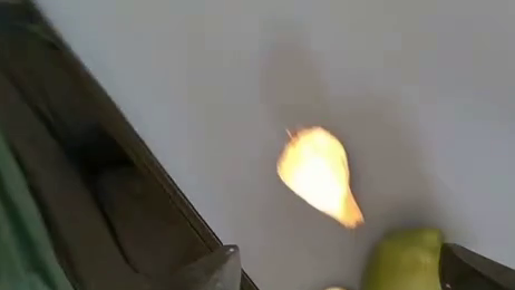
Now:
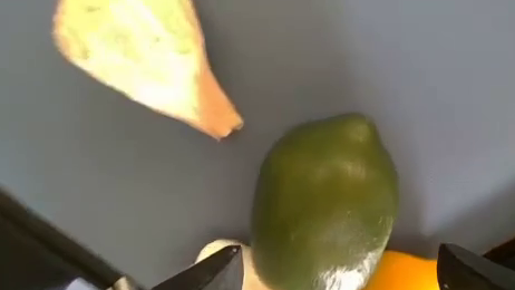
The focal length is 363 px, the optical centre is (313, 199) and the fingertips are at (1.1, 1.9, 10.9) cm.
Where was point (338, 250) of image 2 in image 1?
out of view
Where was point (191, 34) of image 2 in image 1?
[343, 173]
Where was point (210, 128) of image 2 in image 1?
[345, 223]
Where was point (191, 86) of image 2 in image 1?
[340, 200]
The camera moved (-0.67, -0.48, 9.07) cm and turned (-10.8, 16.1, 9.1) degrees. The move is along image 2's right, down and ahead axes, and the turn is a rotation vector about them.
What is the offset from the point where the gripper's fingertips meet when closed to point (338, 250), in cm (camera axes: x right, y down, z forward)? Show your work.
In image 1: out of view, so can't triangulate
Estimated depth ~ 11.4 cm
Right of the camera = (x - centre x) * depth / focal length = (338 - 313) * 11.4 / 363 = 0.8 cm
Down from the camera = (y - centre y) * depth / focal length = (250 - 199) * 11.4 / 363 = 1.6 cm
From the fingertips = (right, down, depth) - fingertips = (0.8, 1.6, 11.4) - (1.1, 1.9, 10.9) = (-0.3, -0.3, 0.5) cm
Is that point where the fingertips would close? maybe
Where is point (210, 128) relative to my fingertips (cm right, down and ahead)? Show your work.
In image 1: (345, 223)
Lens distortion: small
Corrected for the turn = (345, 223) rotated by (10.8, -16.1, -9.1) degrees = (240, 157)
Parallax in x = 240 - 210 = 30 px
Pixels from centre = 240 - 313 = -73 px
Depth = (focal length * move right - pixels from centre * move ahead) / parallax = (363 * (-0.67) - (-73) * 9.07) / 30 = (-243.21 - (-662.11)) / 30 = 418.9 / 30 = 14.0 cm
Right of the camera = (x - centre x) * depth / focal length = (210 - 313) * 14.0 / 363 = -4.0 cm
Down from the camera = (y - centre y) * depth / focal length = (128 - 199) * 14.0 / 363 = -2.7 cm
From the fingertips = (right, down, depth) - fingertips = (-4.0, -2.7, 14.0) - (1.1, 1.9, 10.9) = (-5.1, -4.6, 3.1) cm
Is that point where the fingertips would close? no
